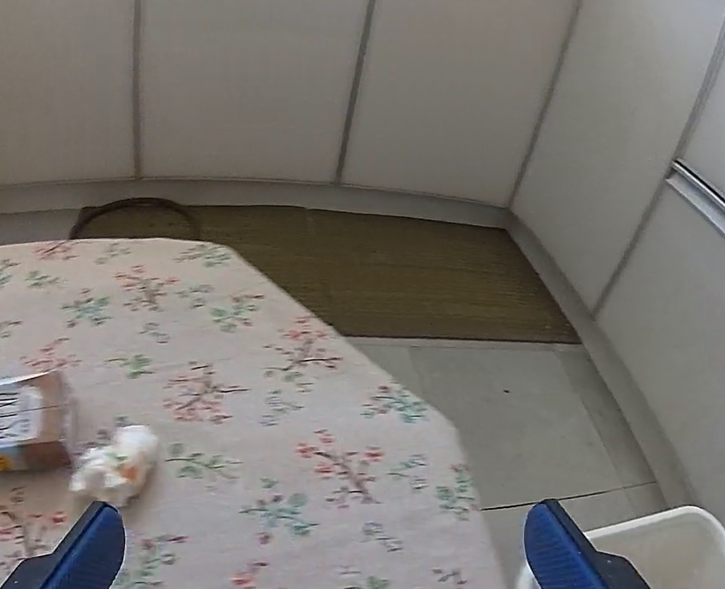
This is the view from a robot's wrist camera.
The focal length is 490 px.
Find the depth of the woven mat at <408, 272>. Measure in cm. Don't use digits.
ninety-five centimetres

Please tell me the depth of the floral tablecloth at <248, 569> as seen from the camera. Measure in cm. Don't use digits.
twenty-three centimetres

Depth to the crumpled white tissue at <117, 462>, please. Measure in cm. Don't use digits.
twenty-three centimetres

If you measured straight from the white bin at <721, 545> to the crumpled white tissue at <117, 462> with a ruler, what would you get? Measure in cm. Don't use digits.
forty-five centimetres

Tell me whether the white bin at <721, 545> is closer to the camera than the spot at <361, 143>. Write 1 for yes and 0 for no.
1

In this picture, how far from the camera is the spot at <250, 137>? Measure in cm. Don't use digits.
ninety centimetres

